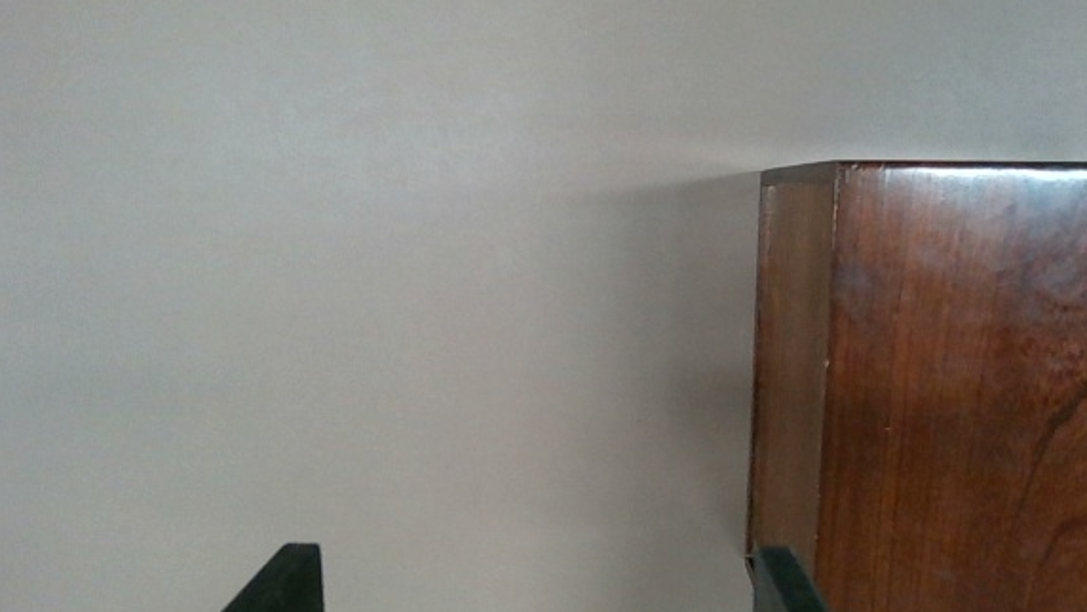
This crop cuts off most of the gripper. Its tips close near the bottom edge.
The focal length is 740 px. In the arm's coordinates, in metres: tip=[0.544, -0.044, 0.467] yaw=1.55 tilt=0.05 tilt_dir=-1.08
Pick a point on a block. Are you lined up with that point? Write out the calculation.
Block: at (968, 430)
Spot straight below the gripper: (597, 317)
Offset right in the image ≈ 0.217 m
Offset up in the image ≈ -0.041 m
Image right, in the arm's axes = (cos(yaw), sin(yaw)) = (cos(1.55), sin(1.55)) = (0.021, 1.000)
Image up, in the arm's axes = (-sin(yaw), cos(yaw)) = (-1.000, 0.021)
Move = offset right × image right + offset up × image up = 0.217 × (0.021, 1.000) + (-0.041) × (-1.000, 0.021) = (0.046, 0.216) m
Goal = tip + move = (0.544, -0.044) + (0.046, 0.216) = (0.590, 0.172) m
Length of the move = √(0.046² + 0.216²) = 0.221 m
Lined up (within 0.02 m)? 0.221 ≥ 0.02, so no
